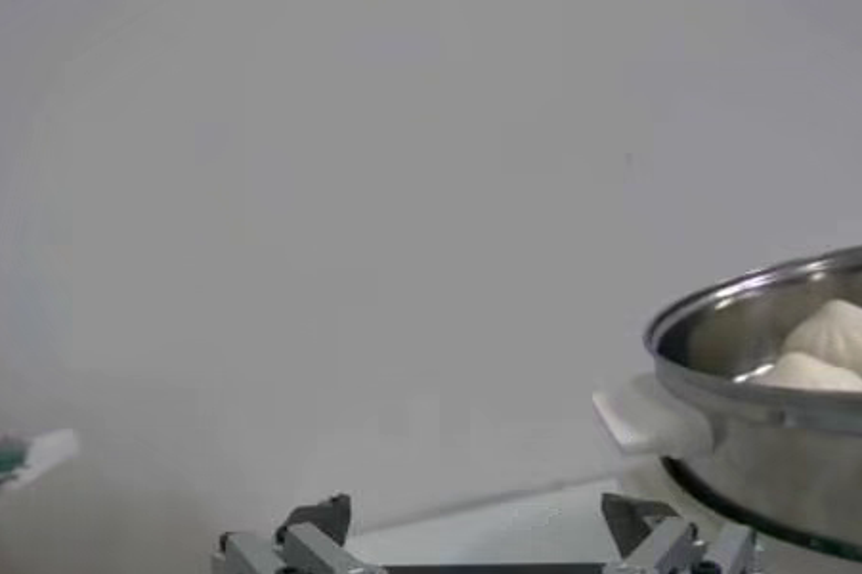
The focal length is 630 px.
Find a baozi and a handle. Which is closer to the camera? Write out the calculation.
Baozi: at (849, 335), depth ≈ 38.8 cm
Handle: at (654, 425), depth ≈ 31.2 cm
Depths: 31.2 < 38.8
Closer: handle
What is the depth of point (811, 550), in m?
0.260
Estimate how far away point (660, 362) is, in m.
0.329
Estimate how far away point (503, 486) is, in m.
0.690
